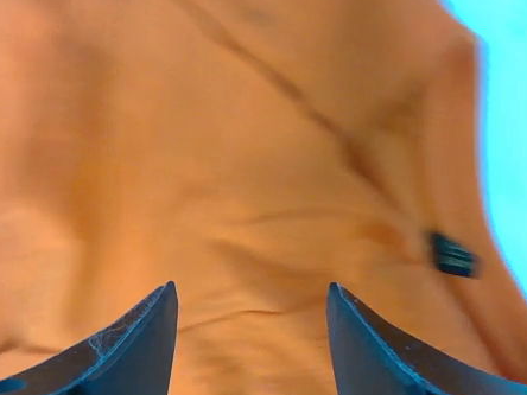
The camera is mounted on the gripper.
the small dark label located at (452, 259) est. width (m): 0.013
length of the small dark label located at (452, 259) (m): 0.020
